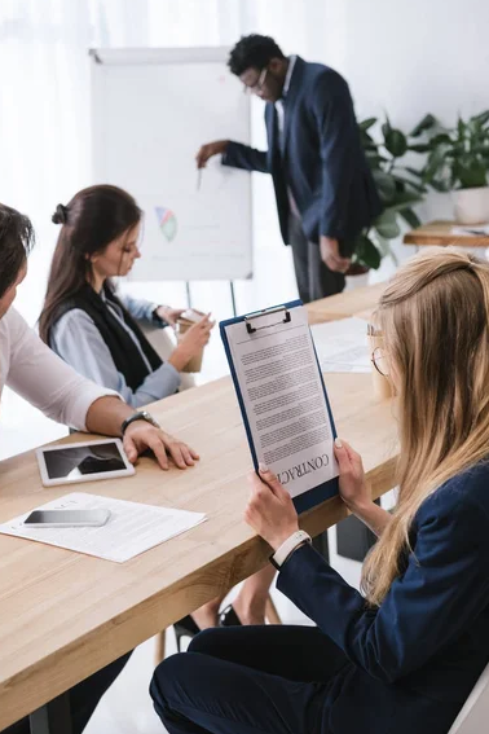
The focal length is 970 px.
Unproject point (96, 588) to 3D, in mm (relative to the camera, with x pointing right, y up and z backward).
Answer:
(-186, -277, -1215)

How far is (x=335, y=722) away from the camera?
1243mm

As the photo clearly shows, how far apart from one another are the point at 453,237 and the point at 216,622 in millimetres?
2262

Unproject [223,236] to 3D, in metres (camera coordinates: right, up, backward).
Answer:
(-0.09, 0.53, -3.90)

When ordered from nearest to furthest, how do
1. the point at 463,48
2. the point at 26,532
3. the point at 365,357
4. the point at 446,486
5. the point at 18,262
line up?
the point at 446,486
the point at 26,532
the point at 18,262
the point at 365,357
the point at 463,48

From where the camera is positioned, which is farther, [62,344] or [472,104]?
[472,104]

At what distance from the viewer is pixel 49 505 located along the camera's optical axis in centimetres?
148

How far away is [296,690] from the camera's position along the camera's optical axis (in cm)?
132

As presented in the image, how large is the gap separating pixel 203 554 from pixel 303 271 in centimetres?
312

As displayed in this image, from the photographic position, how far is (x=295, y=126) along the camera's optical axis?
3946mm

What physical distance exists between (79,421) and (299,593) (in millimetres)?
754

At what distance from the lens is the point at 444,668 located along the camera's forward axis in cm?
117

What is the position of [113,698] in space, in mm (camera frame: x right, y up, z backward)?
(-307, -773, -2264)

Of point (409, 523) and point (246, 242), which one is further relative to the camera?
point (246, 242)

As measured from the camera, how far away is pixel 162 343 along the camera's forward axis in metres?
2.93

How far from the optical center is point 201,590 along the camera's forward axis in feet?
4.17

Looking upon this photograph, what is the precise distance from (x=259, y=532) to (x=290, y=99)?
291cm

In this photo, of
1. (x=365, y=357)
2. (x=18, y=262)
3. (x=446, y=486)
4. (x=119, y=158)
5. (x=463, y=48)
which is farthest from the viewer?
(x=463, y=48)

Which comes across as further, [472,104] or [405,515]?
[472,104]

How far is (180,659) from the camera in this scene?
142 centimetres

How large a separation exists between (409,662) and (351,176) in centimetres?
302

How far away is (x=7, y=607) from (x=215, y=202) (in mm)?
2885

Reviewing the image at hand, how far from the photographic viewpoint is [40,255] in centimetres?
429
